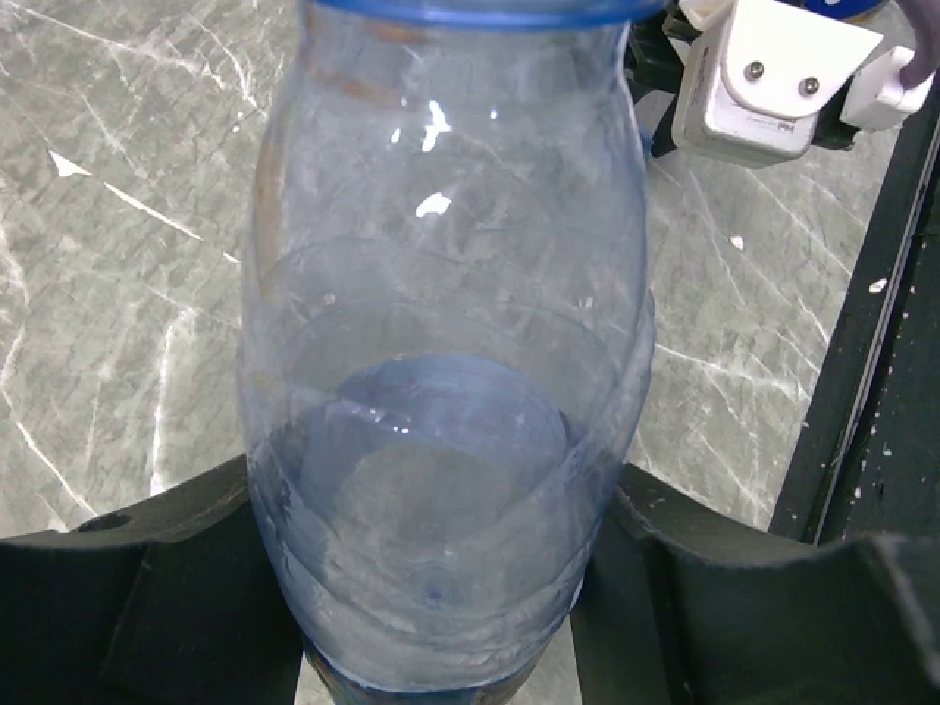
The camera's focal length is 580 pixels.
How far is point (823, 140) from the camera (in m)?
0.193
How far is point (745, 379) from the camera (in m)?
0.318
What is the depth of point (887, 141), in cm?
39.6
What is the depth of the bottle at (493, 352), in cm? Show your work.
Actual span ≈ 22.0 cm
Opposite edges: (240, 352), (651, 352)
Span in the image = 651 − 240 = 411 px
Depth = focal length × actual span ÷ span in the image = 580 × 22.0 ÷ 411 = 31.0 cm
